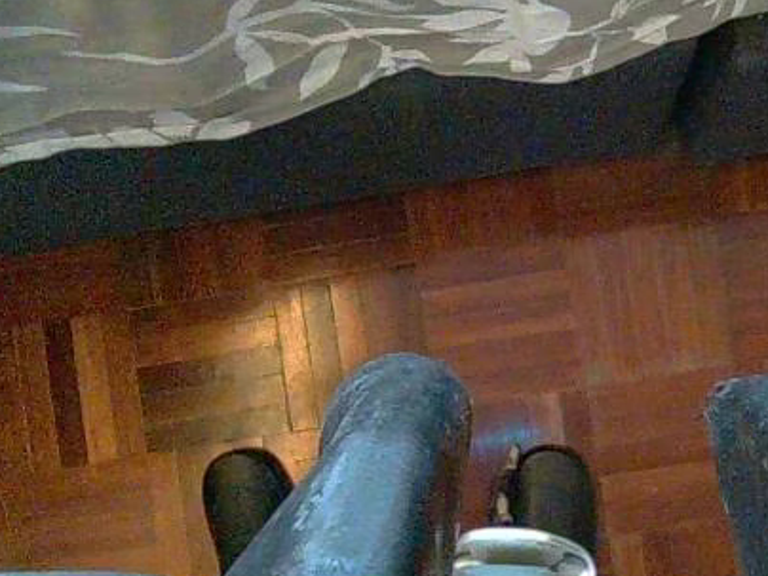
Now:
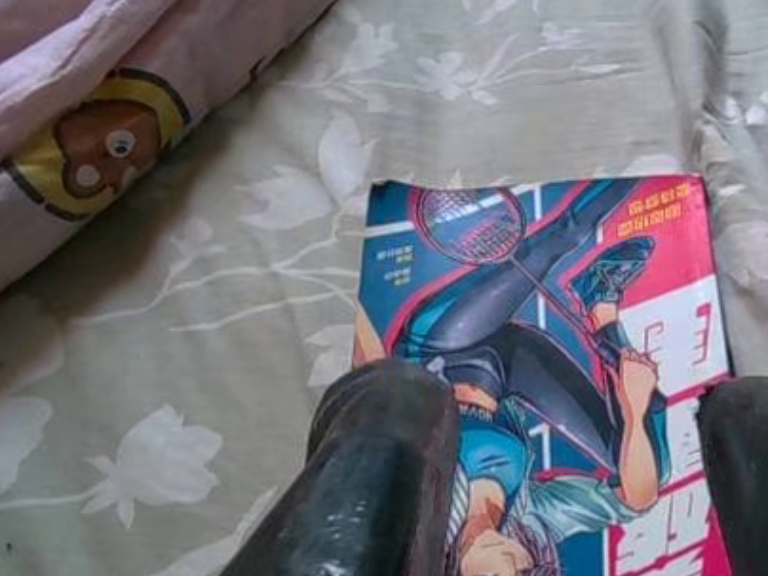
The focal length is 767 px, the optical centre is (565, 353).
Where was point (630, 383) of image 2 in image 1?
out of view
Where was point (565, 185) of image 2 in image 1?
out of view
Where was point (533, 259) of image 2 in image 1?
out of view
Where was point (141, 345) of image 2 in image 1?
out of view
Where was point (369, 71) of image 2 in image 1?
out of view
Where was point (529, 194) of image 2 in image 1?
out of view
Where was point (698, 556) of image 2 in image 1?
out of view
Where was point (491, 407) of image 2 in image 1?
out of view
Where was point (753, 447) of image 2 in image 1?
on the gripper
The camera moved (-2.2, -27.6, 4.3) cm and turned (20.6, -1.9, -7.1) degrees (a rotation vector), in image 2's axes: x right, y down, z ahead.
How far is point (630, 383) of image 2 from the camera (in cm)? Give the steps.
Match in image 1: out of view, so can't triangulate
Depth by eye ≈ 25.6 cm
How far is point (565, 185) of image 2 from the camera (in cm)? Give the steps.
Match in image 1: out of view, so can't triangulate
Depth by eye ≈ 29.3 cm
